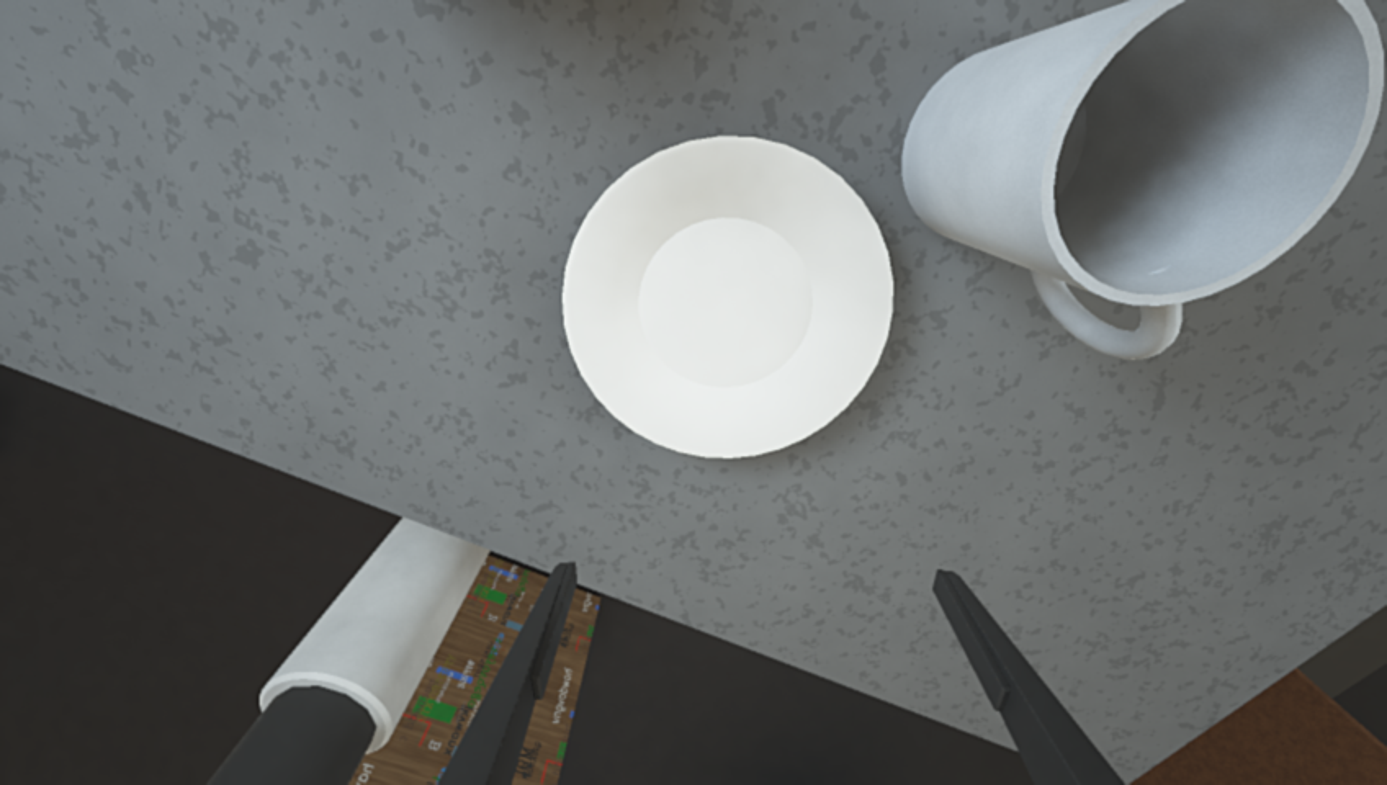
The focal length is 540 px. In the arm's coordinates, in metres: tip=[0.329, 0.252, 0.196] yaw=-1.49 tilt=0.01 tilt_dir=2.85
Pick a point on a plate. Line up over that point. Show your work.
Plate: pixel (728, 296)
Spot straight below the gripper: (724, 304)
Error right in the picture ≈ 0.001 m
Error up in the picture ≈ 0.004 m
Picture right, in the arm's axes = (cos(yaw), sin(yaw)) = (cos(-1.49), sin(-1.49)) = (0.081, -0.997)
Picture up, in the arm's axes = (-sin(yaw), cos(yaw)) = (0.997, 0.081)
Move = error right × picture right + error up × picture up = 0.001 × (0.081, -0.997) + 0.004 × (0.997, 0.081) = (0.004, -0.001) m
Target = tip + move = (0.329, 0.252) + (0.004, -0.001) = (0.333, 0.251) m
Length of the move = √(0.004² + (-0.001)²) = 0.004 m
Lined up before moving (within 0.02 m)? 0.004 < 0.02, so yes
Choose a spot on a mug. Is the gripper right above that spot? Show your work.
Mug: pixel (1149, 149)
Spot straight below the gripper: (724, 304)
Error right in the picture ≈ 0.148 m
Error up in the picture ≈ 0.069 m
Picture right, in the arm's axes = (cos(yaw), sin(yaw)) = (cos(-1.49), sin(-1.49)) = (0.081, -0.997)
Picture up, in the arm's axes = (-sin(yaw), cos(yaw)) = (0.997, 0.081)
Move = error right × picture right + error up × picture up = 0.148 × (0.081, -0.997) + 0.069 × (0.997, 0.081) = (0.081, -0.142) m
Target = tip + move = (0.329, 0.252) + (0.081, -0.142) = (0.410, 0.110) m
Length of the move = √(0.081² + (-0.142)²) = 0.163 m
Lined up (within 0.02 m)? 0.163 ≥ 0.02, so no
